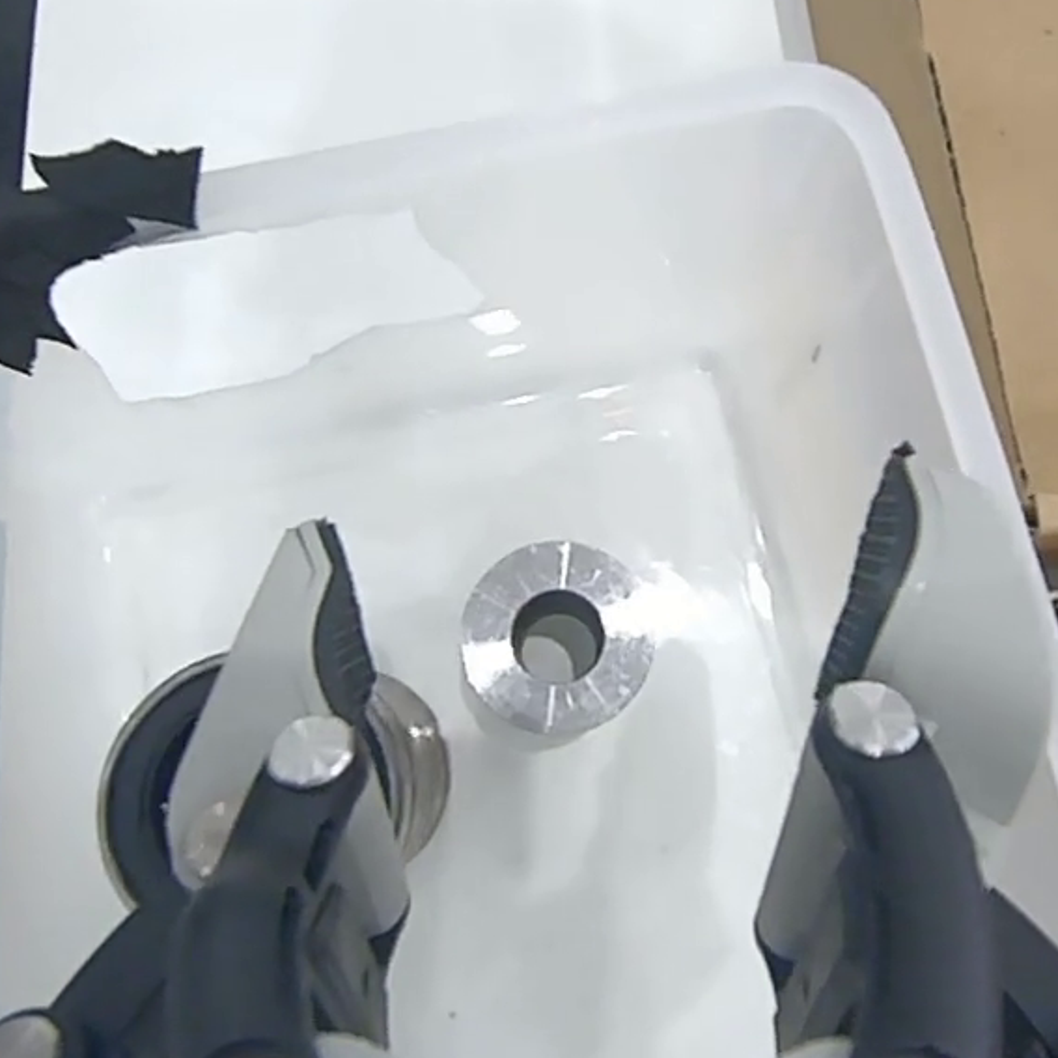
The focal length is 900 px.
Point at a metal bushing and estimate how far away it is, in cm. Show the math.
Location: (558, 650)
Edges: (532, 546), (578, 736)
Apparent size = √((578 − 532)² + (736 − 546)²) = 195 px
Physical size ≈ 3.9 cm
Distance = focal length × physical size / apparent size = 900 × 3.9 / 195 = 18.0 cm
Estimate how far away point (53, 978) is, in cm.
20.6
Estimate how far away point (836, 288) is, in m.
0.169
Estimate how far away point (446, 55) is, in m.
0.259
